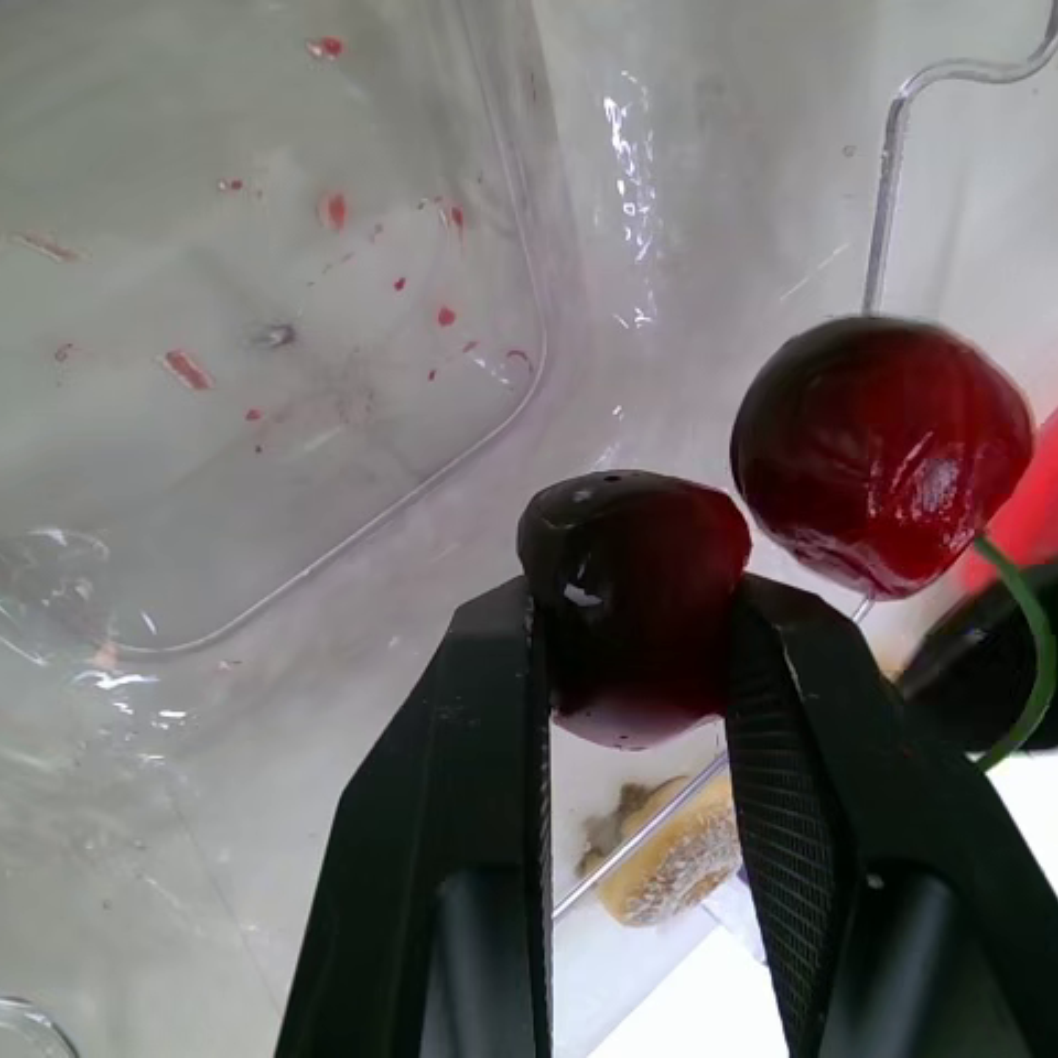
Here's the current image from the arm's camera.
To grasp the glossy red cherry seen at 882,435, the gripper must open about 1 inch.
